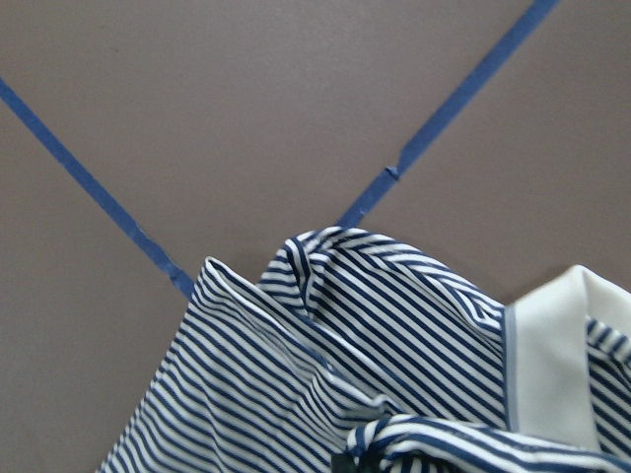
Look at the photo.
**What distance is the point at <529, 300> from the camera at? Give it in inches.**
Roughly 8.6 inches

**Please tell me the depth of the point at <296, 345> as seen from the camera. Give it in inches.**
Roughly 9.3 inches

**I need to know: is the point at <209, 230> over 20 inches from the camera? Yes or no?**
No

**Can you estimate how far the point at <190, 50> is from the point at <529, 300>? Give it in inches.**
Roughly 9.4 inches

**How far does the camera sit from the point at <495, 19>? Give it in inches.**
Roughly 9.5 inches

